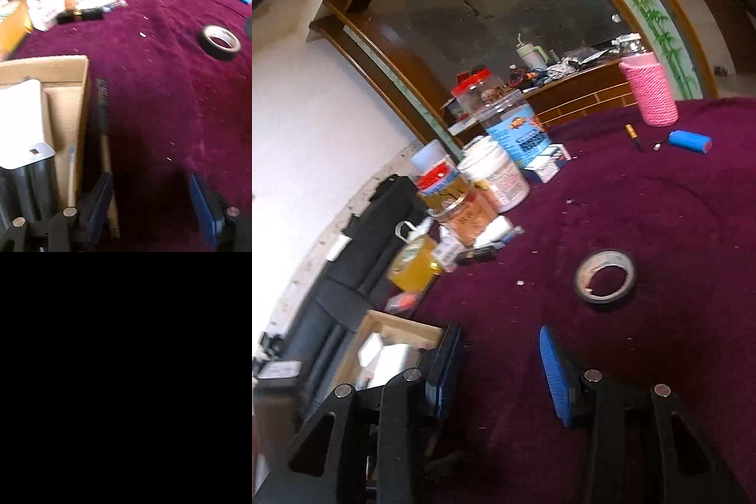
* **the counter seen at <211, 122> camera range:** 16.1 cm.
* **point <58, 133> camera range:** 15.2 cm.
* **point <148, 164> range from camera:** 14.7 cm.
